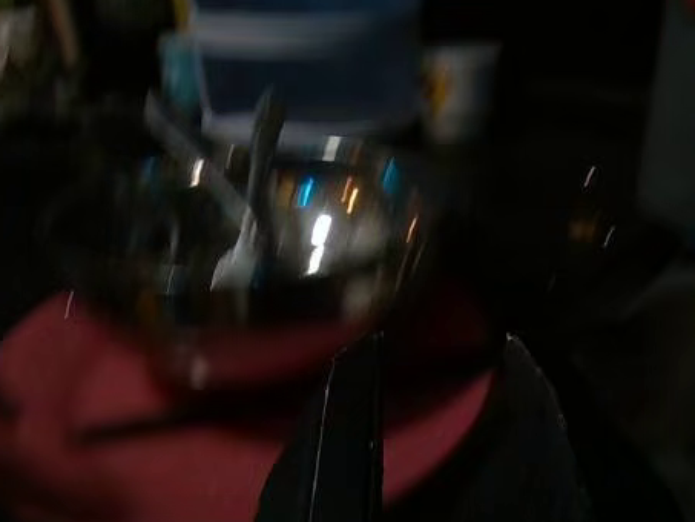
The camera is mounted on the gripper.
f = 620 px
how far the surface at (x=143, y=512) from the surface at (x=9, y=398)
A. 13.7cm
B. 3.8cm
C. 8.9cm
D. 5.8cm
C
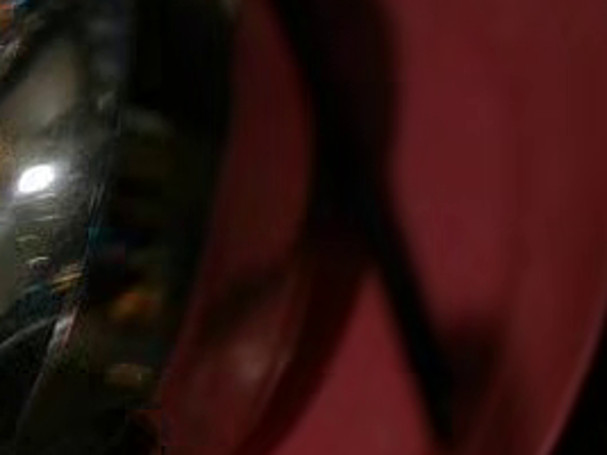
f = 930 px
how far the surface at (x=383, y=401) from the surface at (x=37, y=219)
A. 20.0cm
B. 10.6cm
B
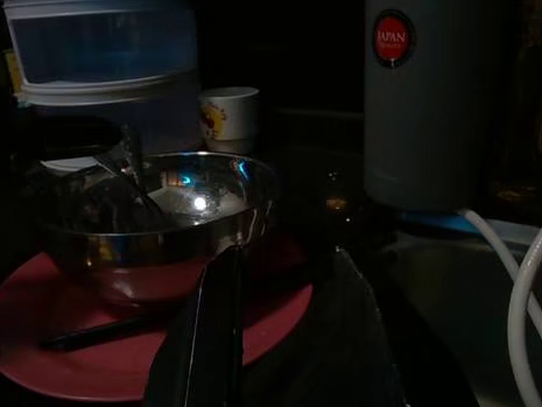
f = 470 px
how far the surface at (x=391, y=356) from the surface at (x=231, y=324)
2.6cm.
